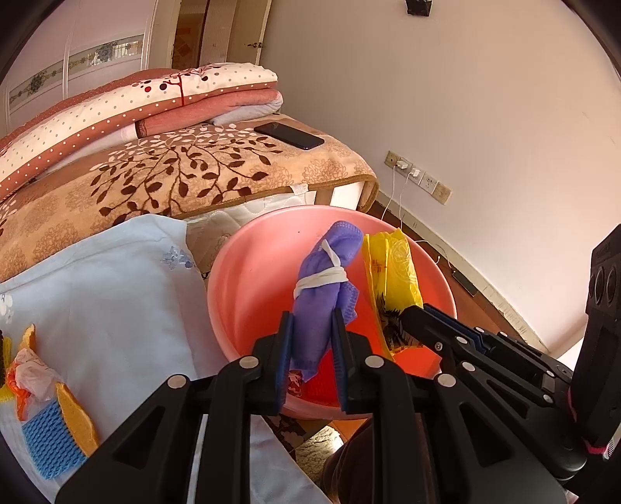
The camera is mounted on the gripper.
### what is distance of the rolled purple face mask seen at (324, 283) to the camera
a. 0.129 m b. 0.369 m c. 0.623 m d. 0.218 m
a

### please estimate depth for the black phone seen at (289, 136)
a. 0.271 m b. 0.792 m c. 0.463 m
c

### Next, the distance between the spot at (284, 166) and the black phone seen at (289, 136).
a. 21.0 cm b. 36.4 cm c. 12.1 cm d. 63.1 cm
c

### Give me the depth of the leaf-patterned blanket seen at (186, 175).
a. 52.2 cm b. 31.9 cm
b

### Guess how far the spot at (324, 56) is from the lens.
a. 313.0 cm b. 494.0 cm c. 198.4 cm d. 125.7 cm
d

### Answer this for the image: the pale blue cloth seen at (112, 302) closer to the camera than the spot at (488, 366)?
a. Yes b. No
b

